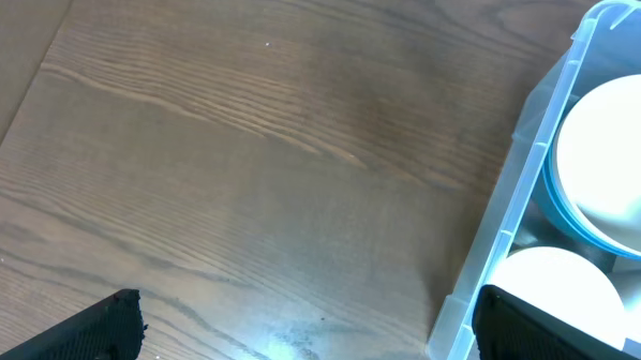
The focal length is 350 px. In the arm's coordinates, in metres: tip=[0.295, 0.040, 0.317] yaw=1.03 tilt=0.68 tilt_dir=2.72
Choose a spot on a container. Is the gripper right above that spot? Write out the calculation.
Container: pixel (601, 58)
Spot straight below the gripper: (325, 270)
Offset right in the image ≈ 0.289 m
Offset up in the image ≈ 0.220 m
Image right, in the arm's axes = (cos(yaw), sin(yaw)) = (cos(1.03), sin(1.03)) = (0.515, 0.857)
Image up, in the arm's axes = (-sin(yaw), cos(yaw)) = (-0.857, 0.515)
Move = offset right · image right + offset up · image up = 0.289 · (0.515, 0.857) + 0.220 · (-0.857, 0.515) = (-0.040, 0.361) m
New position = tip + move = (0.295, 0.040) + (-0.040, 0.361) = (0.255, 0.401) m
Distance to move = √((-0.040)² + 0.361²) = 0.363 m
Lined up (within 0.02 m)? 0.363 ≥ 0.02, so no
